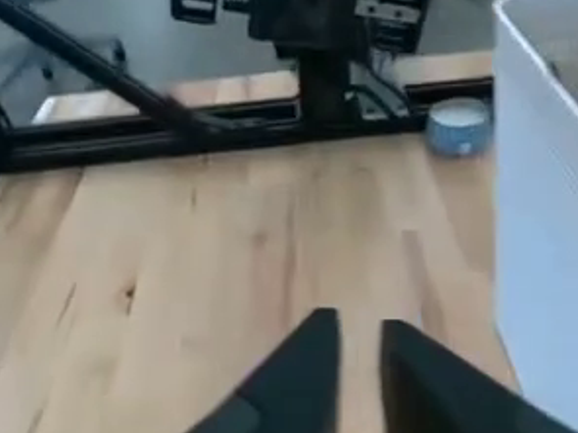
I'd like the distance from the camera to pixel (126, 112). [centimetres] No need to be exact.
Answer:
74cm
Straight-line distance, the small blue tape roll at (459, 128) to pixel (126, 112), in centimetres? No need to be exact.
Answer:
37cm
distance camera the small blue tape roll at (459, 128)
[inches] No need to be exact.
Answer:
24in
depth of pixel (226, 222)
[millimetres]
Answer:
584mm
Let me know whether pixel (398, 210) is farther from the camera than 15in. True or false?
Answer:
True
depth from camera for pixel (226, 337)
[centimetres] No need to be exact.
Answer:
47cm
